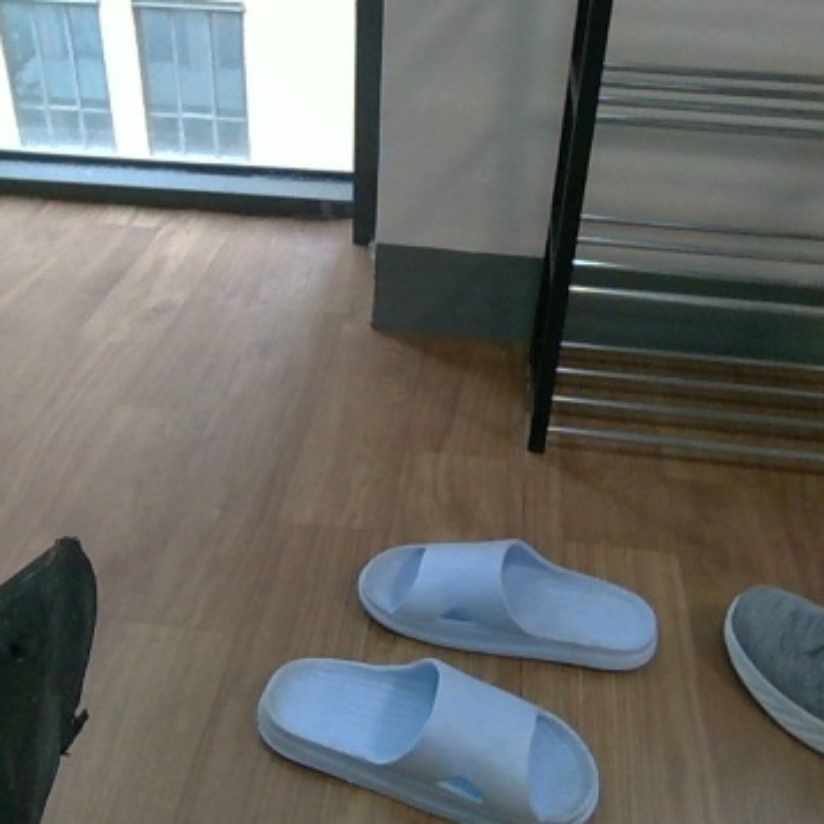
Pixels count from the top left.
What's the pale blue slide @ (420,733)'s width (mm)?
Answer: Approximately 89 mm.
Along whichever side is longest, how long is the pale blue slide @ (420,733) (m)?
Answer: Approximately 0.225 m.
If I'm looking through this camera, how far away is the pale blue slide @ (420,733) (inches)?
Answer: Approximately 23.4 in.
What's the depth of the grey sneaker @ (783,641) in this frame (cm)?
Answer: Approximately 68.0 cm.
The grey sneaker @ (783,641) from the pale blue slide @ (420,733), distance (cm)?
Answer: Approximately 29.0 cm.
